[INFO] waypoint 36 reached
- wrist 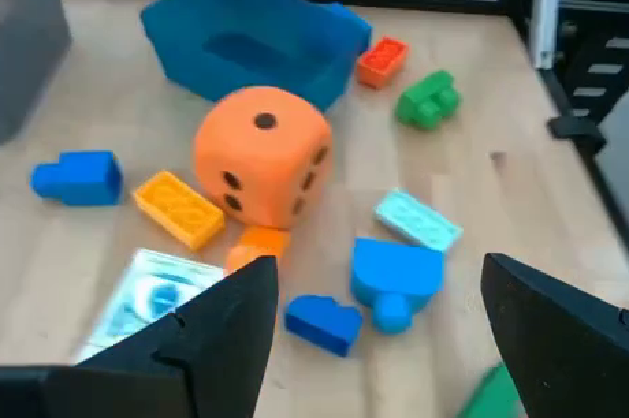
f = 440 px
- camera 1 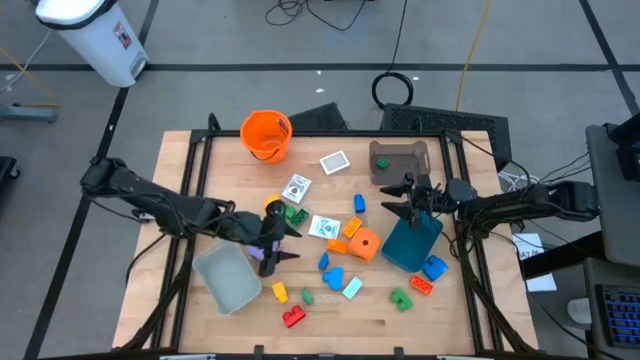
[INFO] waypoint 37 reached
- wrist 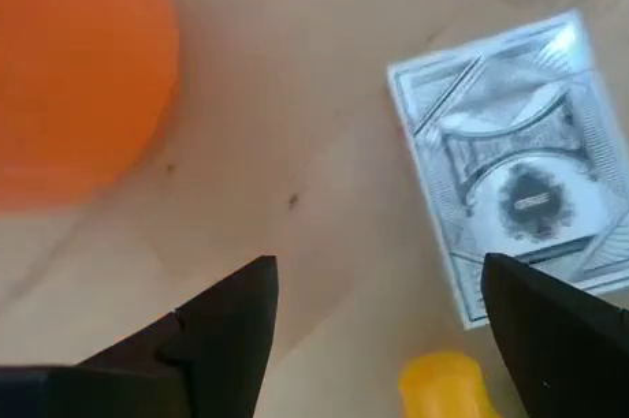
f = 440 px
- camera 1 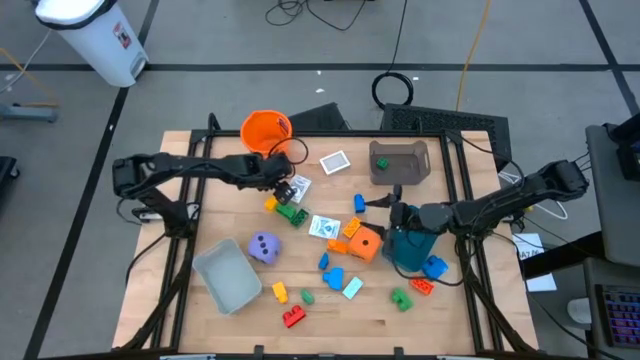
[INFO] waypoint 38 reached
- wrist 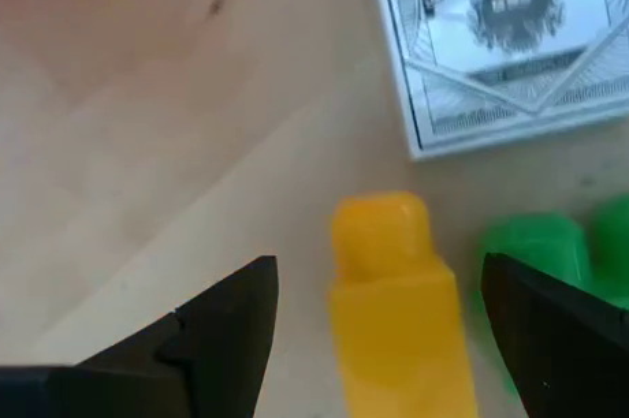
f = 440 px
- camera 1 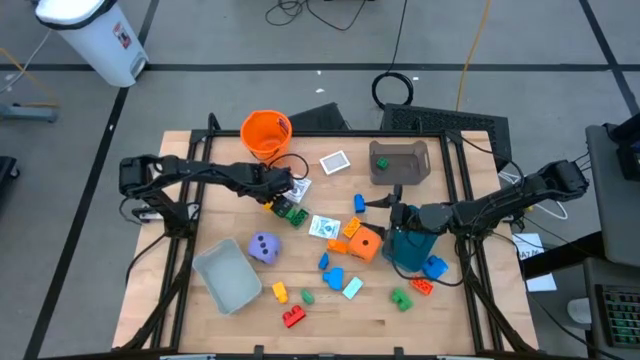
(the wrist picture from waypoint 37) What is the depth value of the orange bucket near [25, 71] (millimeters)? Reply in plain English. 98 mm.
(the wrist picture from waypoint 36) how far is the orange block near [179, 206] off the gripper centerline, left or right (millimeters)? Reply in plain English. Approximately 129 mm to the left.
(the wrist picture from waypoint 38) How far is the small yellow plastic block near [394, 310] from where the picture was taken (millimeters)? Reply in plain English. Depth: 103 mm.
